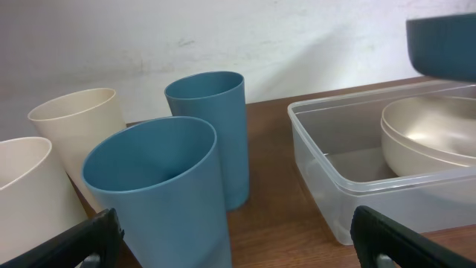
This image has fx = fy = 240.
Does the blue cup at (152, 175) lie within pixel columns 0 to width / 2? Yes.
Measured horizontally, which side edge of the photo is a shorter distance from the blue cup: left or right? Left.
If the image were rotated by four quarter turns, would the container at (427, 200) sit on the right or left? Right.
